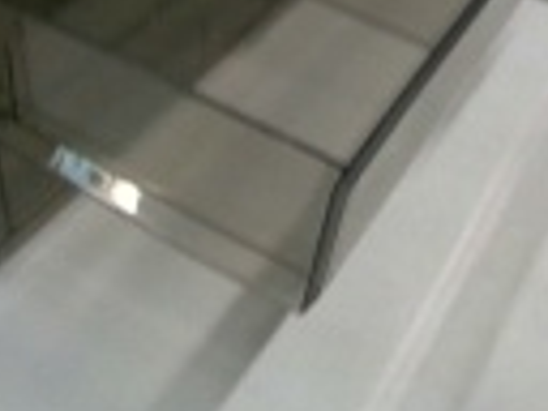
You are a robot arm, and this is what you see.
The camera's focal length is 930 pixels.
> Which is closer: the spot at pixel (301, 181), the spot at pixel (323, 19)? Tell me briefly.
That would be the spot at pixel (301, 181).
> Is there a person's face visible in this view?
No, there is no face in view.
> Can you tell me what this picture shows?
It is a blurry, tilted close-up of a grey-brown panelled surface with dark lines across it, a dark-edged strip along one side, and pale surfaces around it.
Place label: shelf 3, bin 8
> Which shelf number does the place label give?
Shelf 3
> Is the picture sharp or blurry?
The picture is blurry.
